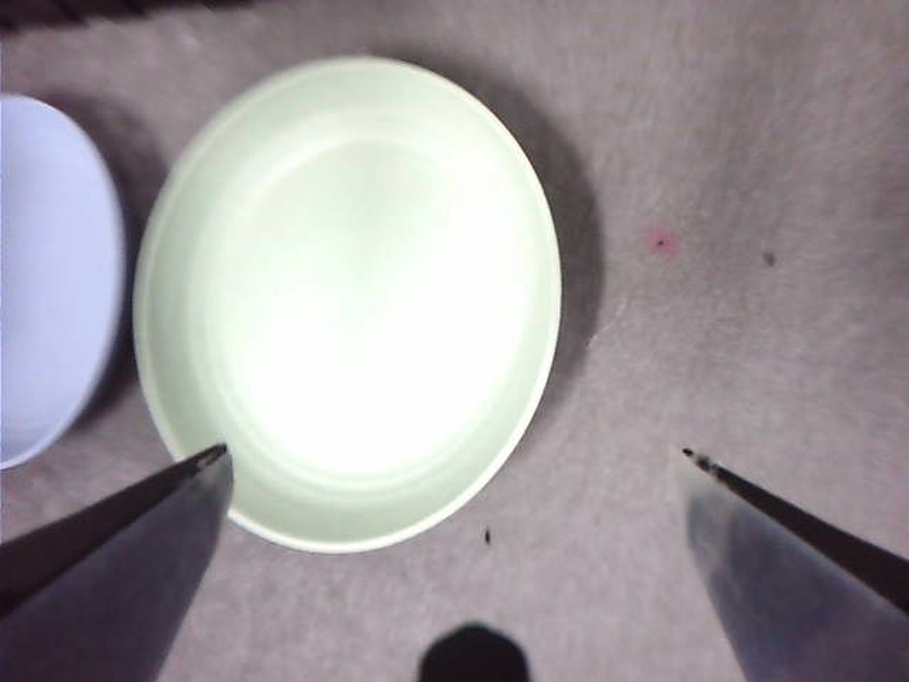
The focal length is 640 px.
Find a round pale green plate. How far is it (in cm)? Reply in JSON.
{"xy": [350, 299], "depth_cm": 28.4}
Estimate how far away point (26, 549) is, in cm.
8.4
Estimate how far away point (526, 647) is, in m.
0.250
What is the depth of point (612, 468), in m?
0.240
